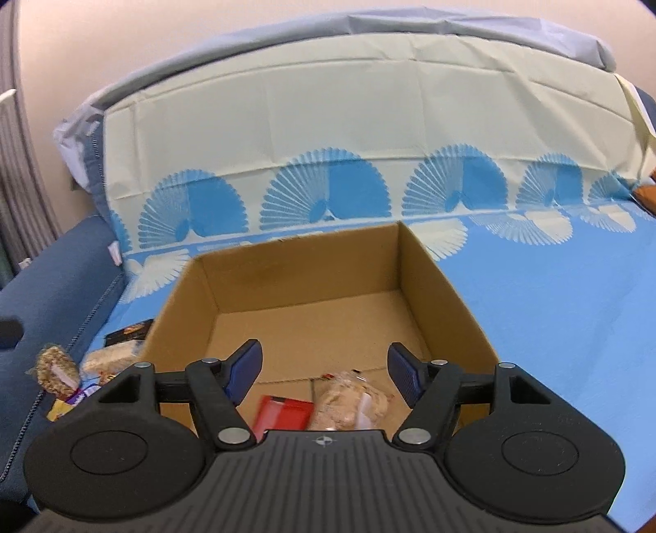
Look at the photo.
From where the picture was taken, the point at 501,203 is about 24.8 in away.
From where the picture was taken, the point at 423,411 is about 2.6 in away.
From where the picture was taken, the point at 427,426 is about 2.4 in away.
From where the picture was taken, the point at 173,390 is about 3.3 in away.
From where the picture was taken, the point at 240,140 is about 22.5 in away.
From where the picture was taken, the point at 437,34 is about 19.8 in away.
